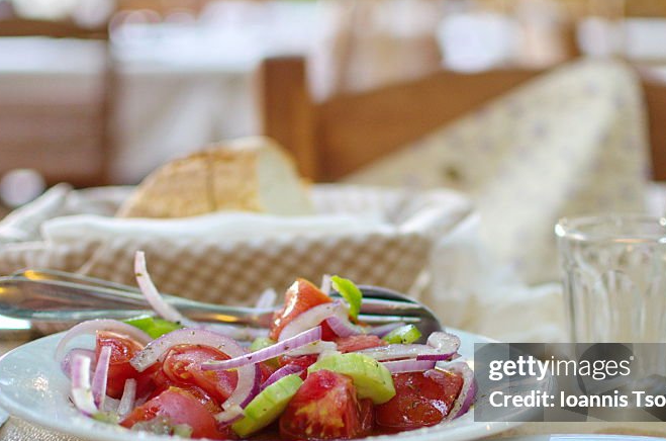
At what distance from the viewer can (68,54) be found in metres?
2.78

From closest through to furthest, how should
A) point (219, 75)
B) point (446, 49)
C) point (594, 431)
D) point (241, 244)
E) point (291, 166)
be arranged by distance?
point (594, 431) < point (241, 244) < point (291, 166) < point (219, 75) < point (446, 49)

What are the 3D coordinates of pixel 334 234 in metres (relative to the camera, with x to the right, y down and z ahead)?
(0.00, 0.01, 0.86)

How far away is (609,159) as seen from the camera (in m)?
1.63

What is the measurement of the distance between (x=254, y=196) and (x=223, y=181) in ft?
0.14

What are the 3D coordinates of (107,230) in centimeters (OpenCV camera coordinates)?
(-18, 1, 87)

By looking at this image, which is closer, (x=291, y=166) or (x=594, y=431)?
(x=594, y=431)

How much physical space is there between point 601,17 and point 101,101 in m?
2.40

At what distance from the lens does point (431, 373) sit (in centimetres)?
56

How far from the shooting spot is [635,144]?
1629 mm

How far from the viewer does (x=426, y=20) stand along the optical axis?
139 inches

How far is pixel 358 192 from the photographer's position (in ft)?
3.60

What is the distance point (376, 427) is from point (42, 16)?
234cm

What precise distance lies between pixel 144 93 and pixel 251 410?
89.7 inches

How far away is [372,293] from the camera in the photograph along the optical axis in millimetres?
720

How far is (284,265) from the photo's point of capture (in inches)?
33.7

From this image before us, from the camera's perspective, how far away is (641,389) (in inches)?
26.9

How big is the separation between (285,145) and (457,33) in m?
2.62

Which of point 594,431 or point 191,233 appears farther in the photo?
point 191,233

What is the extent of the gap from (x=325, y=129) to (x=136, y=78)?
1.22 m

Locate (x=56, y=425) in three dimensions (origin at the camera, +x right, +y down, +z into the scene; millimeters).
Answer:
(-124, 92, 482)

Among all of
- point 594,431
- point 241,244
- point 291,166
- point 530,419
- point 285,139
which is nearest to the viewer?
point 530,419
